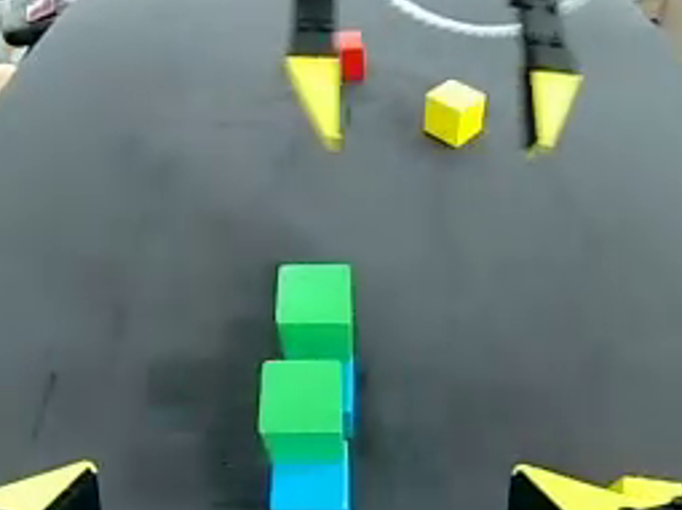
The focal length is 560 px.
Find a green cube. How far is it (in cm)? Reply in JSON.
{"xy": [314, 295], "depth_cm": 23.2}
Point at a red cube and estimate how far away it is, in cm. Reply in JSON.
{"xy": [357, 57], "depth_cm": 41.6}
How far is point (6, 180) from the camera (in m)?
0.398
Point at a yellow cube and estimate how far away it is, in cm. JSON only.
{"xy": [456, 108], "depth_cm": 34.9}
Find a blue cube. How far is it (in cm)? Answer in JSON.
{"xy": [308, 495], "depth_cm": 20.5}
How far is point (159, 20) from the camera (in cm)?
54.9
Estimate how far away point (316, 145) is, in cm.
38.5
